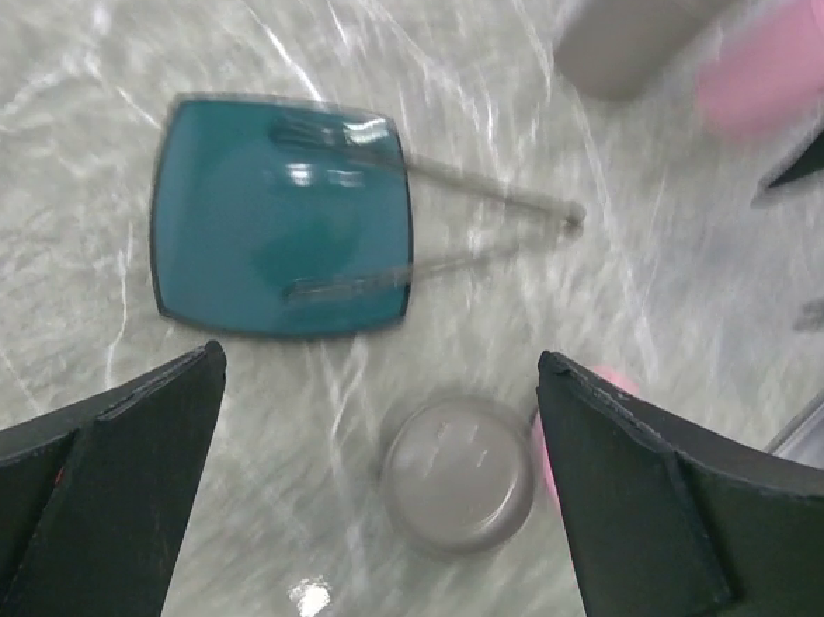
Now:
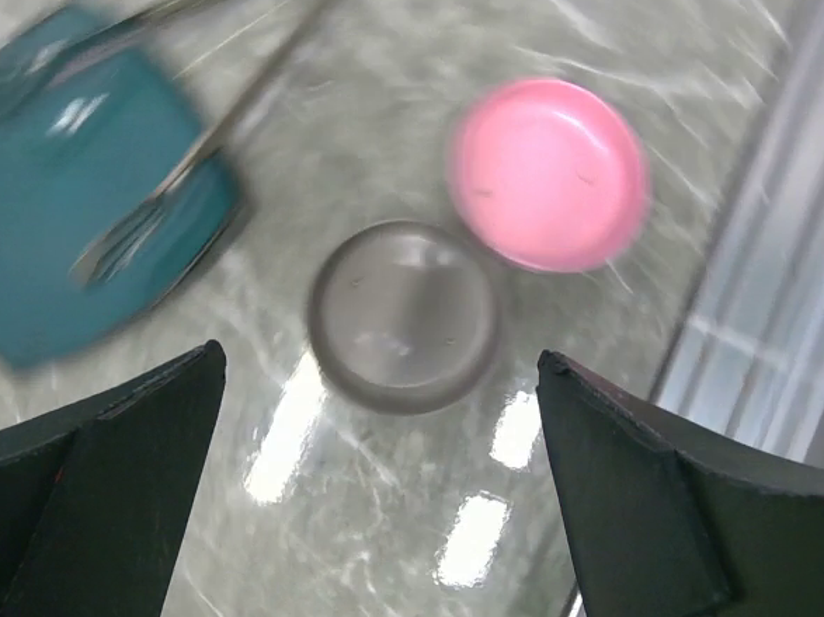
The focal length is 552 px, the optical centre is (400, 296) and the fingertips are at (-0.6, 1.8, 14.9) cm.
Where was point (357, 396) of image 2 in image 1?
[386, 502]
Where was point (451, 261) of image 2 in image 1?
[504, 453]
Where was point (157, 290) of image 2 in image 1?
[298, 327]
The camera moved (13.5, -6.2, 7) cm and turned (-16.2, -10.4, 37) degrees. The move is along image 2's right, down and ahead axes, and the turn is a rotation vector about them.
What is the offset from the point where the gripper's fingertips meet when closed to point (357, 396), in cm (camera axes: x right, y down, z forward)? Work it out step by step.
Same point in image 1: (386, 502)
Lens distortion: small
Corrected for the turn = (386, 502) rotated by (16.2, 10.4, -37) degrees = (555, 288)
Disparity in x = 555 − 357 = 198 px
Pixels from centre = 555 − 400 = 155 px
Depth = (focal length × move right − pixels from centre × move ahead) / disparity = (552 × 13.5 − 155 × 7) / 198 = (7452 − 1085) / 198 = 6367 / 198 = 32.2 cm
Right of the camera = (x − centre x) × depth / focal length = (357 − 400) × 32.2 / 552 = -2.5 cm
Down from the camera = (y − centre y) × depth / focal length = (396 − 296) × 32.2 / 552 = 5.8 cm
Offset = (right, down, depth) − fingertips = (-2.5, 5.8, 32.2) − (-0.6, 1.8, 14.9) = (-1.9, 4.0, 17.3) cm
If I closed now, would that point be between the fingertips? no
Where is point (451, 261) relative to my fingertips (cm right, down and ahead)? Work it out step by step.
Same point in image 1: (504, 453)
Lens distortion: small
Corrected for the turn = (504, 453) rotated by (16.2, 10.4, -37) degrees = (632, 178)
Disparity in x = 632 − 451 = 181 px
Pixels from centre = 632 − 400 = 232 px
Depth = (focal length × move right − pixels from centre × move ahead) / disparity = (552 × 13.5 − 232 × 7) / 181 = (7452 − 1624) / 181 = 5828 / 181 = 32.2 cm
Right of the camera = (x − centre x) × depth / focal length = (451 − 400) × 32.2 / 552 = 3.0 cm
Down from the camera = (y − centre y) × depth / focal length = (261 − 296) × 32.2 / 552 = -2.0 cm
Offset = (right, down, depth) − fingertips = (3.0, -2.0, 32.2) − (-0.6, 1.8, 14.9) = (3.6, -3.8, 17.3) cm
If I closed now, would that point be between the fingertips? no
